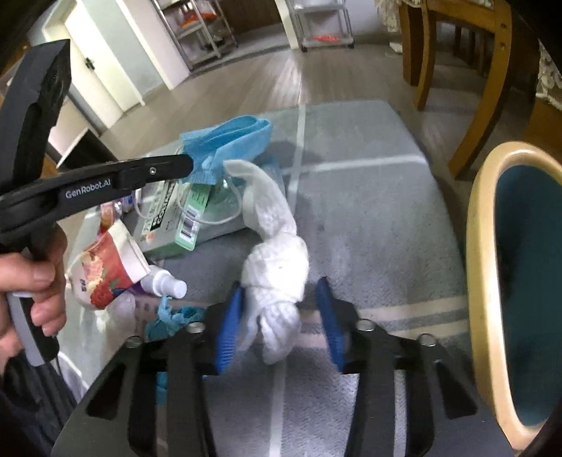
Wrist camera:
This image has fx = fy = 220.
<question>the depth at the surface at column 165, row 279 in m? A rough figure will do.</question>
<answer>0.14m.</answer>
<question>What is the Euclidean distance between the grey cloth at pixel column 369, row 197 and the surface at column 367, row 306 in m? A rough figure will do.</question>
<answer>0.08m.</answer>
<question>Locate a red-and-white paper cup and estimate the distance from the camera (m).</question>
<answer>column 105, row 271, 0.13m</answer>
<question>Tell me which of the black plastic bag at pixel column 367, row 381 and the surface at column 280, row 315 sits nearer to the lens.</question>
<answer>No black plastic bag in view.</answer>
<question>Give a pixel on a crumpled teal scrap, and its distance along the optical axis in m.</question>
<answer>column 172, row 318, 0.11m</answer>
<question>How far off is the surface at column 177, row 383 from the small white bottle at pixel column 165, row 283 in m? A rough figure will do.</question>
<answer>0.11m.</answer>
